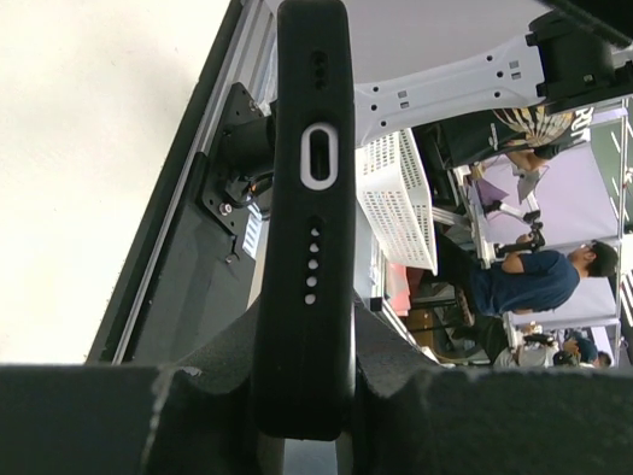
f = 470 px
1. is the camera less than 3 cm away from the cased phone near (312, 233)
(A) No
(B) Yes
A
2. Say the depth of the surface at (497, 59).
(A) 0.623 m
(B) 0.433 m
B
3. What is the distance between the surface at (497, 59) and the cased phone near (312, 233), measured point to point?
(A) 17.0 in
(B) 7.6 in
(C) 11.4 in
A
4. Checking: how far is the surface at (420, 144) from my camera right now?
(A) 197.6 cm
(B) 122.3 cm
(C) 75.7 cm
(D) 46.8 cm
A
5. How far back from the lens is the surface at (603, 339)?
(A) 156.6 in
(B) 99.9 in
A
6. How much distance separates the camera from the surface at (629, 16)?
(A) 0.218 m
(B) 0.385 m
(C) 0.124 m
C
